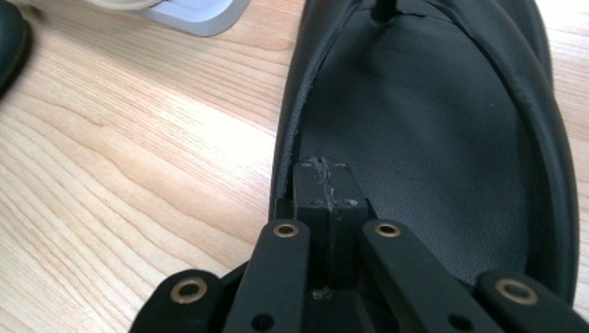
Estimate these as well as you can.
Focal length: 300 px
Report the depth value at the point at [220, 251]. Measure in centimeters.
14.9 cm
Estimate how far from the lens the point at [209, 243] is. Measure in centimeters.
15.2 cm
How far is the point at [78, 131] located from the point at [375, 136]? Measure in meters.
0.183 m
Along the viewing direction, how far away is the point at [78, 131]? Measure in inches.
7.5 in
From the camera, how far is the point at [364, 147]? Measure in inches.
5.8 in
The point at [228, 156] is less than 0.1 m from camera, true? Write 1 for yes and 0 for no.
0
